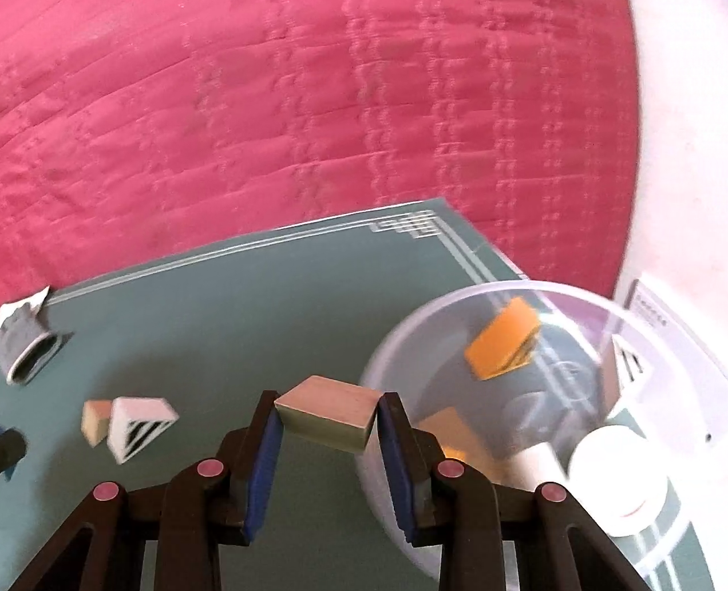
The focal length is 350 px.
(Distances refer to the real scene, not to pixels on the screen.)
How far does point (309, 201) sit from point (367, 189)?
8.2cm

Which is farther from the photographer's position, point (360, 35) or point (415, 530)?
point (360, 35)

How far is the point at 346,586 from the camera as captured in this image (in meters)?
0.129

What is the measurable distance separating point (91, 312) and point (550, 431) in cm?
49.6

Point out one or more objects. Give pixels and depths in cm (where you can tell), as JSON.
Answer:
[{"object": "orange block", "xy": [502, 341], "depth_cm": 22.9}, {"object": "brown wooden block", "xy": [330, 413], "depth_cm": 10.6}, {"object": "tan block", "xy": [95, 419], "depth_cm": 19.7}, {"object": "clear plastic bowl", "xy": [442, 321]}]

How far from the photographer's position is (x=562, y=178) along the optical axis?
51.8 cm

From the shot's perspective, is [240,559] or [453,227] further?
[453,227]

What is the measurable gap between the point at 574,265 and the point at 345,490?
64.3cm

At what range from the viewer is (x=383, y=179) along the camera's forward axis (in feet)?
1.555

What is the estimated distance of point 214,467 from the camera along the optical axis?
73mm

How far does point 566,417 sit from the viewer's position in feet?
0.628

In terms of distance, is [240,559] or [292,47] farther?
[292,47]

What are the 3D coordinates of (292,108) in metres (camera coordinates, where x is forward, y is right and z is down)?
(0.396, -0.085, -0.238)

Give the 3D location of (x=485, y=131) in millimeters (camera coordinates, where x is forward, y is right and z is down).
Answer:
(461, 184, -241)

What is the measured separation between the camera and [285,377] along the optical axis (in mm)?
250

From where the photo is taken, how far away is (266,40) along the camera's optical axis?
337 mm

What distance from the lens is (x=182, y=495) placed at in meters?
0.062

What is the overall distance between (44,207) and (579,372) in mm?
673
